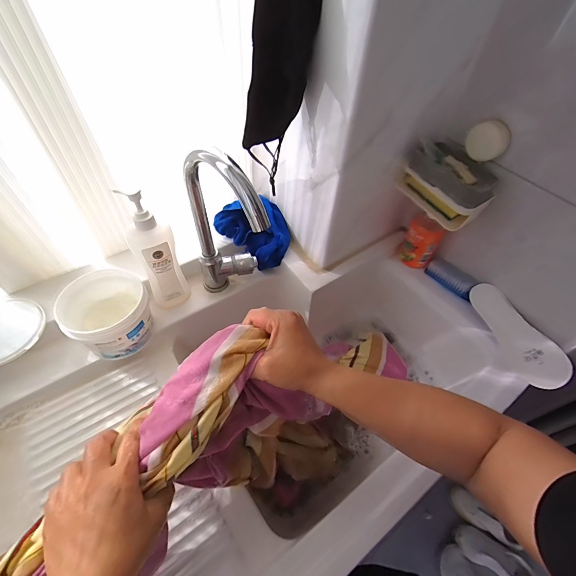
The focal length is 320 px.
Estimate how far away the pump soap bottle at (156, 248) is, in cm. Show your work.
Edge pixels: (135, 192), (172, 307)
Actual size ≈ 19.8 cm
Apparent size = √((172 − 135)² + (307 − 192)²) = 121 px
Depth = focal length × actual size ÷ apparent size = 320 × 19.8 ÷ 121 = 52.4 cm
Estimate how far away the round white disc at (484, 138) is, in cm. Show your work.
Edge pixels: (464, 140), (510, 140)
Actual size ≈ 7.1 cm
Apparent size = 510 − 464 = 46 px
Depth = focal length × actual size ÷ apparent size = 320 × 7.1 ÷ 46 = 49.4 cm
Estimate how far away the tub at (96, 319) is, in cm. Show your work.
Edge pixels: (53, 314), (152, 314)
Actual size ≈ 16.2 cm
Apparent size = 152 − 53 = 99 px
Depth = focal length × actual size ÷ apparent size = 320 × 16.2 ÷ 99 = 52.4 cm
